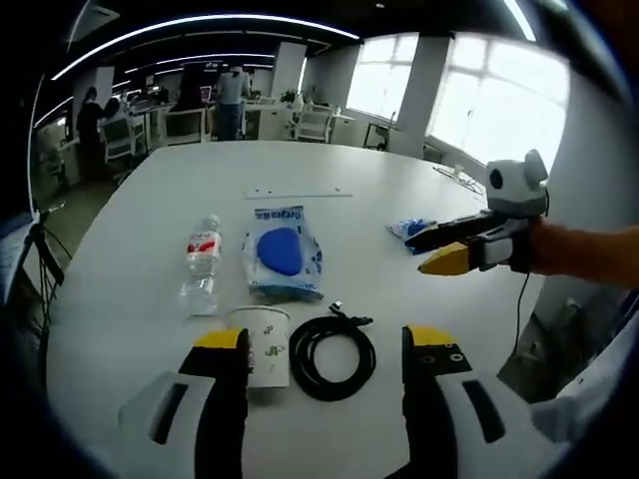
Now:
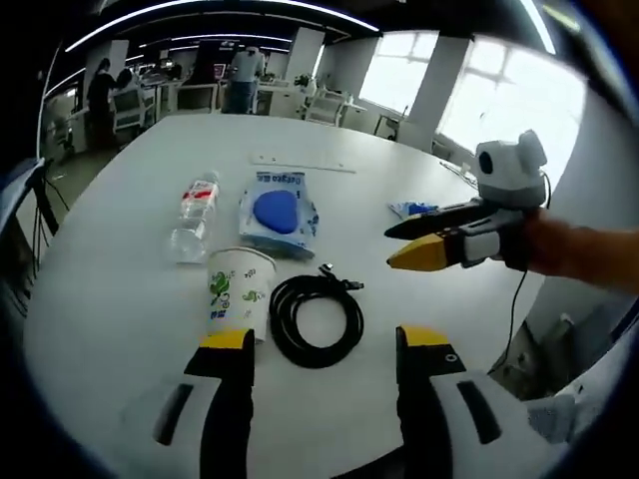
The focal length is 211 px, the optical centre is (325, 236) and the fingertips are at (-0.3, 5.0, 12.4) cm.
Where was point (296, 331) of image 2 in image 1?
[315, 369]
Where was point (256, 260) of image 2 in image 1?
[271, 316]
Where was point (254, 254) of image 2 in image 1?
[268, 311]
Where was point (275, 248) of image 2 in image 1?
[284, 294]
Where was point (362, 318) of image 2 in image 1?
[375, 354]
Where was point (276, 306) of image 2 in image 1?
[293, 349]
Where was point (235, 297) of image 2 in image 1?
[258, 354]
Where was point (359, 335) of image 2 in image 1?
[372, 370]
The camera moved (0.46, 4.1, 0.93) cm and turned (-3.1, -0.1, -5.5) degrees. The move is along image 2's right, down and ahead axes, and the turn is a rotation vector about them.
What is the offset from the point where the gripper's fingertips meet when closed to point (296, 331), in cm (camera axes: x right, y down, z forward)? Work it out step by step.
In image 1: (315, 369)
Lens distortion: too large to triangulate
Estimated depth ≈ 19.9 cm
Right of the camera ≈ -2.9 cm
Down from the camera ≈ 9.7 cm
Offset = (right, down, depth) - fingertips = (-2.9, 9.7, 19.9) - (-0.3, 5.0, 12.4) = (-2.6, 4.7, 7.5) cm
If I closed now, would that point be between the fingertips? no
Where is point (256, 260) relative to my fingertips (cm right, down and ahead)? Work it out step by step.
In image 1: (271, 316)
Lens distortion: too large to triangulate
Estimated depth ≈ 19.0 cm
Right of the camera ≈ -6.5 cm
Down from the camera ≈ 2.3 cm
Offset = (right, down, depth) - fingertips = (-6.5, 2.3, 19.0) - (-0.3, 5.0, 12.4) = (-6.2, -2.7, 6.6) cm
If I closed now, would that point be between the fingertips? no
